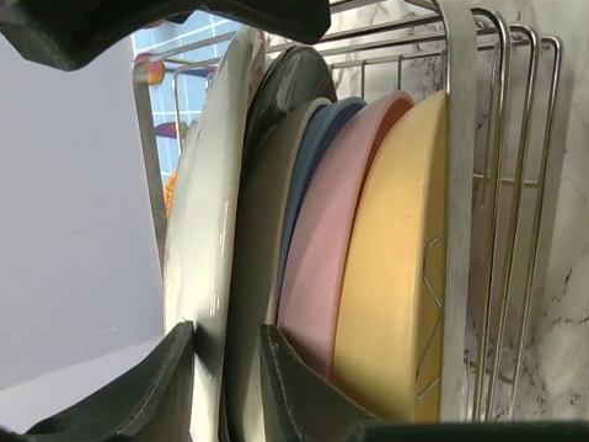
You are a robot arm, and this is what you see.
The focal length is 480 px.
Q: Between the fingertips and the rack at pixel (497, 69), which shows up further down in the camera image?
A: the fingertips
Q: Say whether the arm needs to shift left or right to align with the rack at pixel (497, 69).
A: right
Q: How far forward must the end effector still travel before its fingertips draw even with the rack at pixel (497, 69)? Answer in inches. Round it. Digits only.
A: 6
